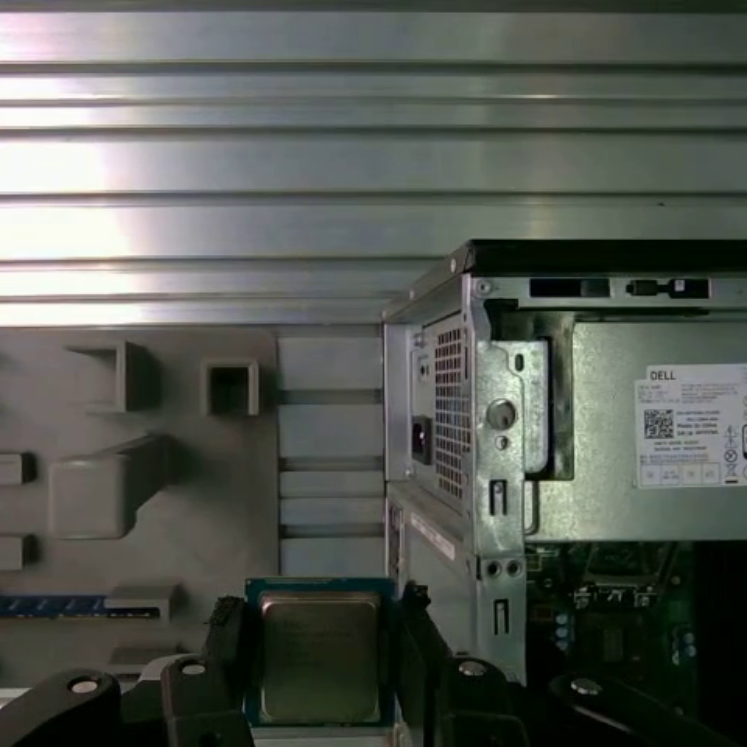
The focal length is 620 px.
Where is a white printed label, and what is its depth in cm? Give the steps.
Position in the image: (708, 419)
Edge pixels: (708, 366), (711, 486)
Apparent size = √((711 - 708)² + (486 - 366)²) = 120 px
Real size ≈ 4.2 cm
Distance from the camera = focal length × real size / apparent size = 620 × 4.2 / 120 = 21.7 cm
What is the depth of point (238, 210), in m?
0.371
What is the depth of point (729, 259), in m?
0.200
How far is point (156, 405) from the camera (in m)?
0.362
